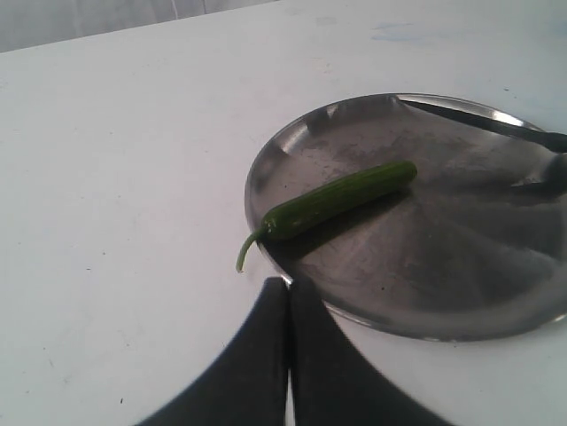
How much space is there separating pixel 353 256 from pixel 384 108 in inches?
7.09

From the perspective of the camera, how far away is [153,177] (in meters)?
0.380

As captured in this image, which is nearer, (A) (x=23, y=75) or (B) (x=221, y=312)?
(B) (x=221, y=312)

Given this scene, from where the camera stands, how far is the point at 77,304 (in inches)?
11.07

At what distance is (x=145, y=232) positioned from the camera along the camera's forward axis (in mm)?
328

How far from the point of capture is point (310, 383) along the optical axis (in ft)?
0.230

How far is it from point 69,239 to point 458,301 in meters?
0.273

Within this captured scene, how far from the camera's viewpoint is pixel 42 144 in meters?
0.435

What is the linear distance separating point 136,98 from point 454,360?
16.46 inches

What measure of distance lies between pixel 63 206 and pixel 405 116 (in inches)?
12.00

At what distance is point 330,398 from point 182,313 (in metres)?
0.221

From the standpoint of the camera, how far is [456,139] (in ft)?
1.218

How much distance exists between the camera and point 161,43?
631 millimetres

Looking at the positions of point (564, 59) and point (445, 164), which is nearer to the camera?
point (445, 164)

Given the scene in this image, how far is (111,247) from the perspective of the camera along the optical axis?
318mm

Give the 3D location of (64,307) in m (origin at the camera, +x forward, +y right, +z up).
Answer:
(0.280, -0.138, -0.072)

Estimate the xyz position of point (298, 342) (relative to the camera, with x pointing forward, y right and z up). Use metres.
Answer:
(0.085, 0.003, -0.029)

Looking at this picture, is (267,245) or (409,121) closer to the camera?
(267,245)

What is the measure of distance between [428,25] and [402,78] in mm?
172

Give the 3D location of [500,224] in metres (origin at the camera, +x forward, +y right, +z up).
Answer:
(0.299, 0.148, -0.021)

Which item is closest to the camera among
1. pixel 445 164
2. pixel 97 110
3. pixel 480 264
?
pixel 480 264

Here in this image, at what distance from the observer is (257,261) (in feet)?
0.978

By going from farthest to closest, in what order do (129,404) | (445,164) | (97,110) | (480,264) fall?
(97,110), (445,164), (480,264), (129,404)
